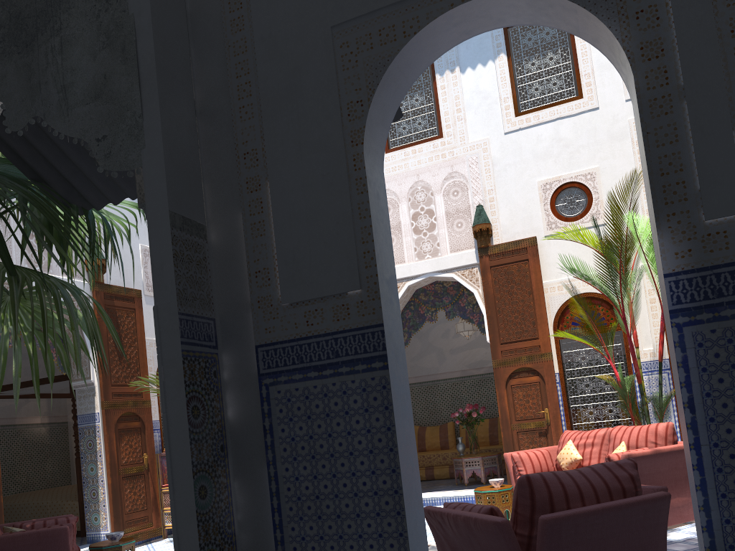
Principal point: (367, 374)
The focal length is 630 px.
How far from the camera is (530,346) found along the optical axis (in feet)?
19.9

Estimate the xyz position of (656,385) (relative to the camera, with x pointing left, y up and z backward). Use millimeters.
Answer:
(-2614, -98, -5689)

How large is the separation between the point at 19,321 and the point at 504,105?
15.9ft

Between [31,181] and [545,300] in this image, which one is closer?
[31,181]

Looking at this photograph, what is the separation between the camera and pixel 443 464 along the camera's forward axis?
8.08 metres

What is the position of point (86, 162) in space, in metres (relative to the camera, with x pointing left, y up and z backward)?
(1.29, 0.97, -2.88)

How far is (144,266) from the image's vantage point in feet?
22.0

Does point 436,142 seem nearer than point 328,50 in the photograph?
No

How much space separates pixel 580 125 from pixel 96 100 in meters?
5.30

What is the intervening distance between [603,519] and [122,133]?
6.45 feet

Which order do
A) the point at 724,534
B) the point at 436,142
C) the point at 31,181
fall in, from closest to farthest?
the point at 724,534 → the point at 31,181 → the point at 436,142

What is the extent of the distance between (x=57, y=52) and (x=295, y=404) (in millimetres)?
1245

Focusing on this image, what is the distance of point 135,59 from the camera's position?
1.74 metres

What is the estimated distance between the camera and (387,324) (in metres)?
1.62

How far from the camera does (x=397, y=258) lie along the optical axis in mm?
6665

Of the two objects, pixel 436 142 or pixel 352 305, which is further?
pixel 436 142

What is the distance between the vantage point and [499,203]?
628 cm

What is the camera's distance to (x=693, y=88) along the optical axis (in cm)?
147

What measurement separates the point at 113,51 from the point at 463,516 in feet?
6.25

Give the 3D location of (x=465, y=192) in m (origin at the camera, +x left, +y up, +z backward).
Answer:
(-1.00, 1.86, -6.40)

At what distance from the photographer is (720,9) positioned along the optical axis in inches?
57.5

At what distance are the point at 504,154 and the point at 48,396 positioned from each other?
6465mm

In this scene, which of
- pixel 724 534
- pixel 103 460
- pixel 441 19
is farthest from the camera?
pixel 103 460
